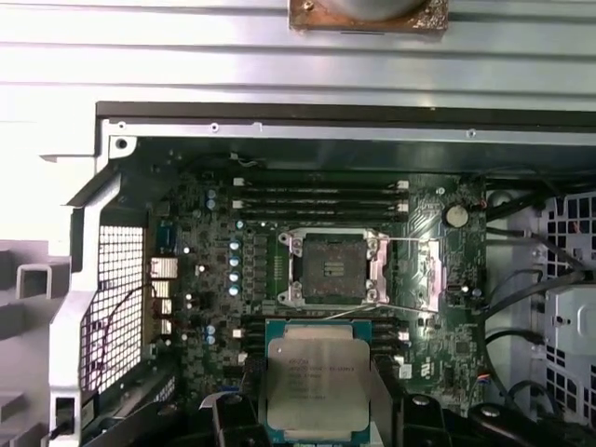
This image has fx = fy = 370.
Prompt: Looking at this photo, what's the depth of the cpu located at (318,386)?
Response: about 0.153 meters

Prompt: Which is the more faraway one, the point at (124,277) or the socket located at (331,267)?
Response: the socket located at (331,267)

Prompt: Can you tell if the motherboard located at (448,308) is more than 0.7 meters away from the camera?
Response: no

